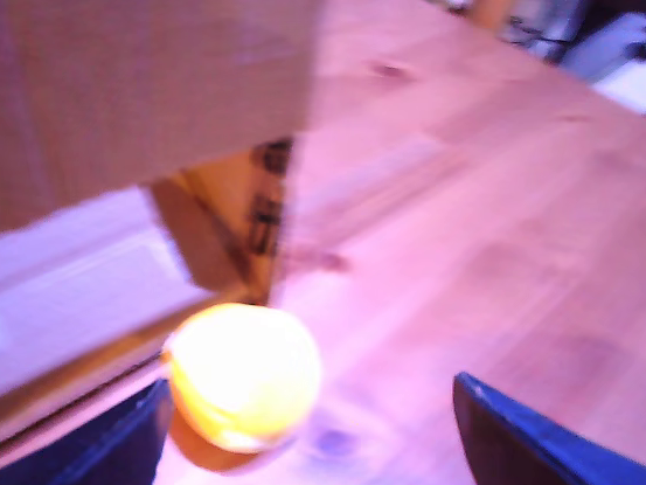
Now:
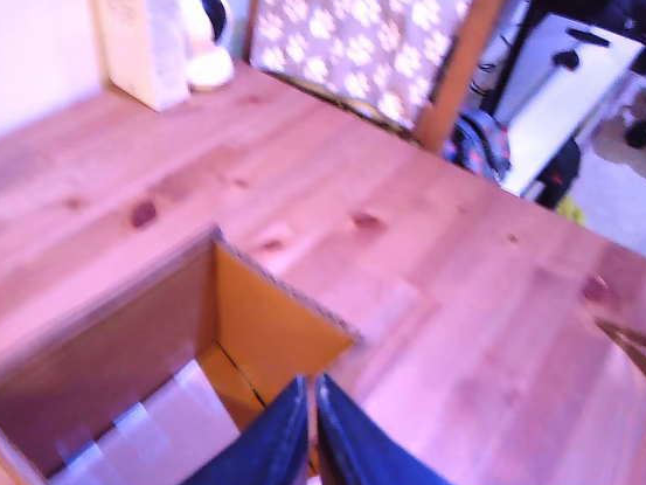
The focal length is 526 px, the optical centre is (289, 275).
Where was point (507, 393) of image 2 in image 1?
[548, 267]
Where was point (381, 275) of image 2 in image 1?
[397, 123]
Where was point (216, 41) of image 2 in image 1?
out of view
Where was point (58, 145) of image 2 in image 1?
out of view
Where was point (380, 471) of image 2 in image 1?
on the gripper
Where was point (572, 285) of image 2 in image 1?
[645, 176]
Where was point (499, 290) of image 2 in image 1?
[549, 164]
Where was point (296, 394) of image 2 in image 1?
on the gripper
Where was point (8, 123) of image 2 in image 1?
out of view
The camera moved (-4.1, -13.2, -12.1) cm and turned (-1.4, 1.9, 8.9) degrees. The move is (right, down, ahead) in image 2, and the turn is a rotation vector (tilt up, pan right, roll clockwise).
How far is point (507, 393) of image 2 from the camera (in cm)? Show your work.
Same point in image 1: (548, 267)
Lens distortion: small
With the camera's turn undone = (548, 267) rotated by (1.4, -1.9, -8.9) degrees = (522, 216)
Shift in y = 216 - 393 = -177 px
Pixels from centre = 216 - 275 = -59 px
Depth = (focal length * move down - pixels from centre * move ahead) / shift = (526 * (-13.2) - (-59) * (-12.1)) / (-177) = (-6943.2 - 713.9) / (-177) = -7657.1 / (-177) = 43.3 cm
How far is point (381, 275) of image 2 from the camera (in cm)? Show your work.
Same point in image 1: (397, 123)
Lens distortion: small
With the camera's turn undone = (397, 123) rotated by (1.4, -1.9, -8.9) degrees = (354, 96)
Shift in y = 96 - 275 = -179 px
Pixels from centre = 96 - 275 = -179 px
Depth = (focal length * move down - pixels from centre * move ahead) / shift = (526 * (-13.2) - (-179) * (-12.1)) / (-179) = (-6943.2 - 2165.9) / (-179) = -9109.1 / (-179) = 50.9 cm
